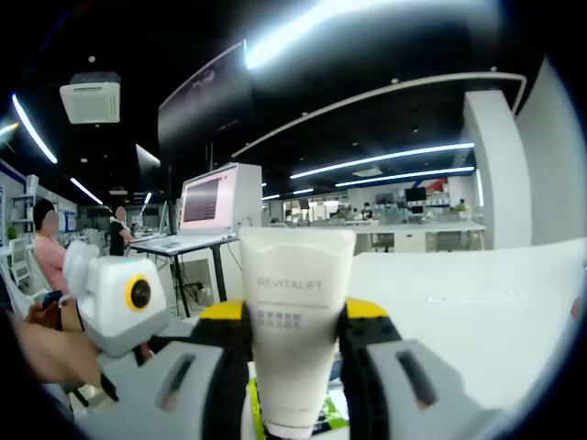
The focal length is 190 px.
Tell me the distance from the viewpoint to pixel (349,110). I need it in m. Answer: Approximately 2.70 metres.
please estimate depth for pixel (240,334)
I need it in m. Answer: Approximately 0.07 metres.
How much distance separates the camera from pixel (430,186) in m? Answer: Approximately 4.10 metres.
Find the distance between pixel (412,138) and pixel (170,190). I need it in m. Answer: Approximately 4.24 metres.
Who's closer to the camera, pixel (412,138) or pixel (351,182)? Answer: Pixel (412,138).
